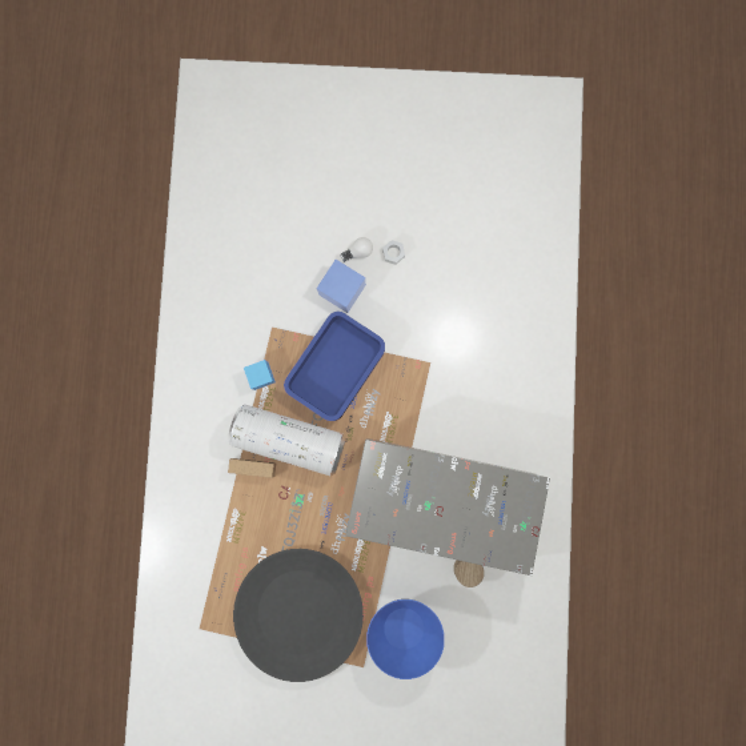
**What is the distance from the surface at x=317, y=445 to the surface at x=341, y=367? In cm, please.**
11.2

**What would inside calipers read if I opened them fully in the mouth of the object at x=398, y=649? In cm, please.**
8.8

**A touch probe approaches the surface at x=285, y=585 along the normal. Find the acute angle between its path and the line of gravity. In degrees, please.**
0

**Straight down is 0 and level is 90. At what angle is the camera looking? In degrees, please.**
5

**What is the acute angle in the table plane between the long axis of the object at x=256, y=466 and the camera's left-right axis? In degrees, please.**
6

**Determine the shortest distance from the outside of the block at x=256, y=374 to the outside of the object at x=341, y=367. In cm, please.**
1.5

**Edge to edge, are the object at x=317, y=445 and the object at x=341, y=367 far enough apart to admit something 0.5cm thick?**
Yes

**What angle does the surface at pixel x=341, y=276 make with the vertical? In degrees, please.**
90

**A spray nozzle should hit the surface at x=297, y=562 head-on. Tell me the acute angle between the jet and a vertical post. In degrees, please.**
21

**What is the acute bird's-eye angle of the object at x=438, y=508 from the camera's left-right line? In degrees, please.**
12

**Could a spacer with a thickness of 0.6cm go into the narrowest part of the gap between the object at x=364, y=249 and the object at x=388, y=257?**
Yes

